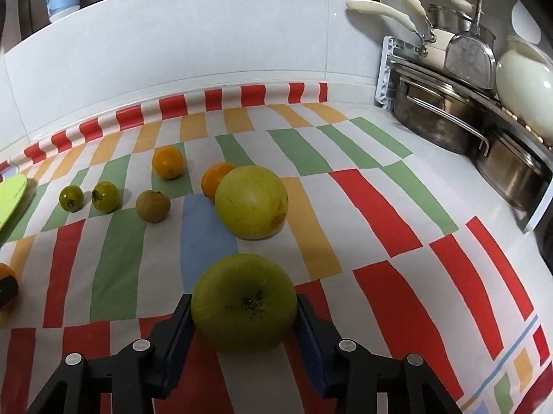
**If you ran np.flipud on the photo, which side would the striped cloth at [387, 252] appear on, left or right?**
Right

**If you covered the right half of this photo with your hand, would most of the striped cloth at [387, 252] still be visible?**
No

